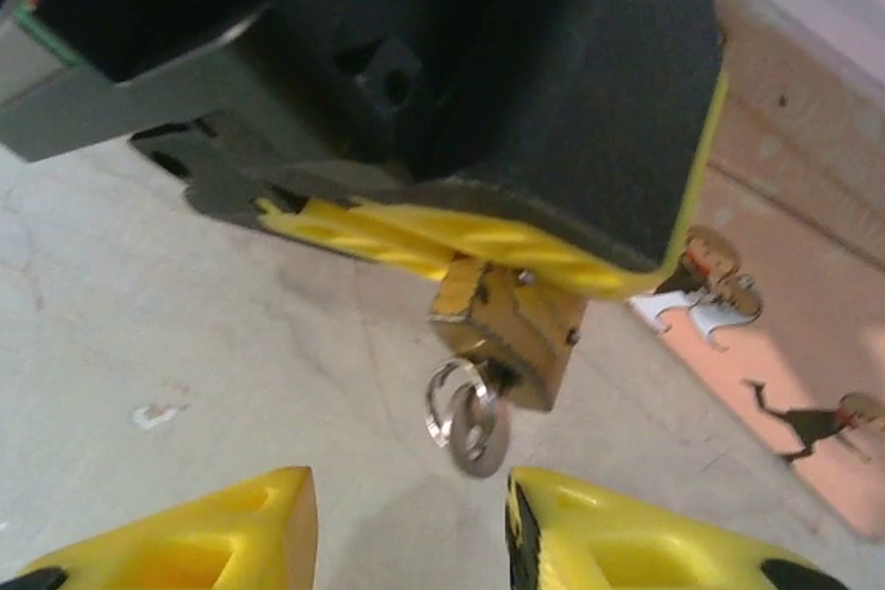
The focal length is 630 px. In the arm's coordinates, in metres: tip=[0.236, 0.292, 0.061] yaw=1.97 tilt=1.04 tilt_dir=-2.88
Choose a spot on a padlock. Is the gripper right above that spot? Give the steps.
Padlock: pixel (513, 329)
Where the gripper would land: (358, 549)
Gap right in the picture ≈ 0.012 m
Gap up in the picture ≈ 0.021 m
Picture right, in the arm's axes = (cos(yaw), sin(yaw)) = (cos(1.97), sin(1.97)) = (-0.389, 0.921)
Picture up, in the arm's axes = (-sin(yaw), cos(yaw)) = (-0.921, -0.389)
Move = gap right × picture right + gap up × picture up = 0.012 × (-0.389, 0.921) + 0.021 × (-0.921, -0.389) = (-0.024, 0.003) m
New position = tip + move = (0.236, 0.292) + (-0.024, 0.003) = (0.212, 0.295) m
Distance to move = √((-0.024)² + 0.003²) = 0.024 m
Lined up (within 0.02 m)? 0.024 ≥ 0.02, so no
